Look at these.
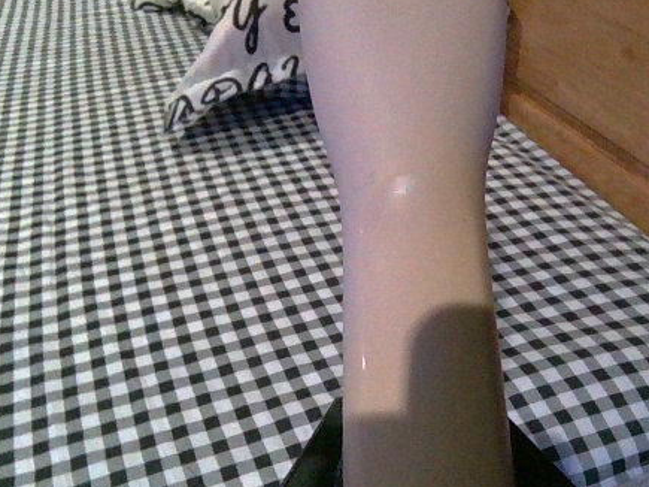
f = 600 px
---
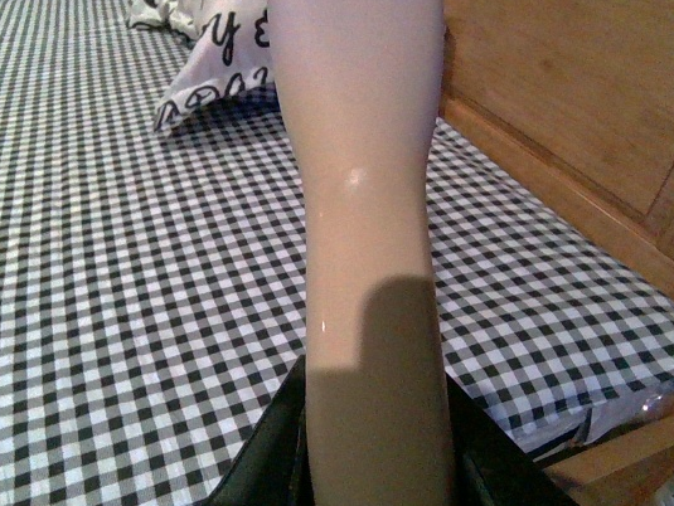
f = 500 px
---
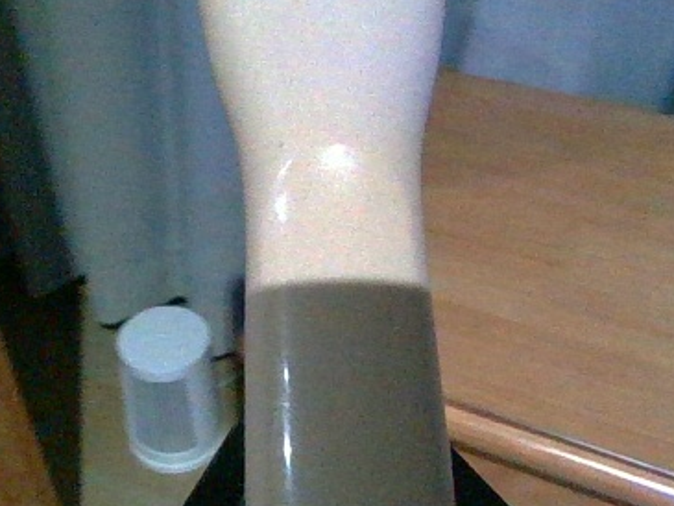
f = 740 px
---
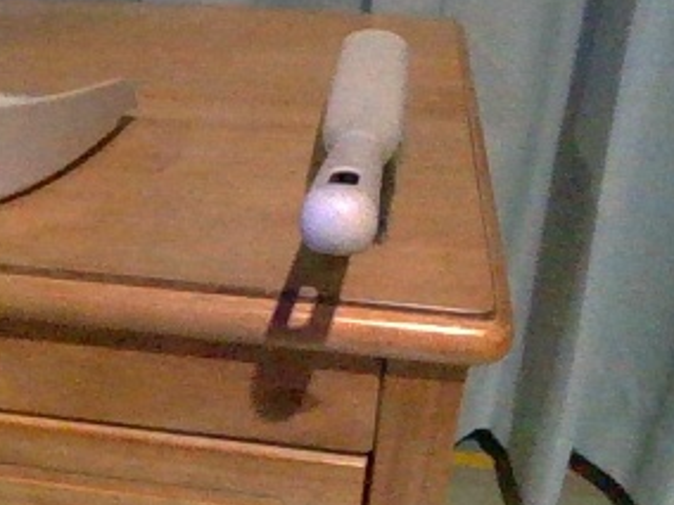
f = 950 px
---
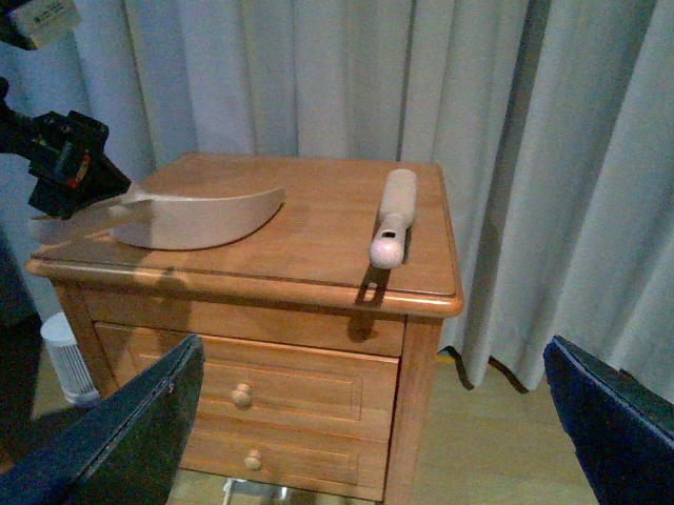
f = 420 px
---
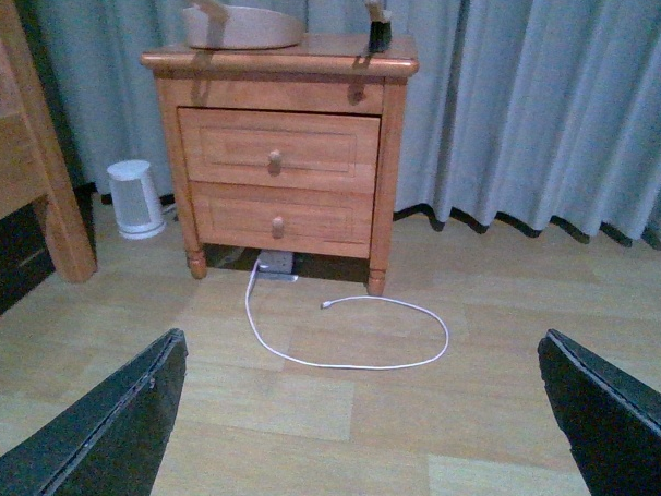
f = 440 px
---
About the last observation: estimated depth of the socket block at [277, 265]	41 inches
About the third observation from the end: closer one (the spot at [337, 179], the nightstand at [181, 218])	the spot at [337, 179]
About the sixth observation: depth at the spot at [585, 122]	40 inches
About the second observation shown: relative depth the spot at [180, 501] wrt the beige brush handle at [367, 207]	9 inches
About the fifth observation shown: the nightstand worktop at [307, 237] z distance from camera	19 inches
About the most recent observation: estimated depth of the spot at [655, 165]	38 inches
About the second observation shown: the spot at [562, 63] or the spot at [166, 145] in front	the spot at [562, 63]
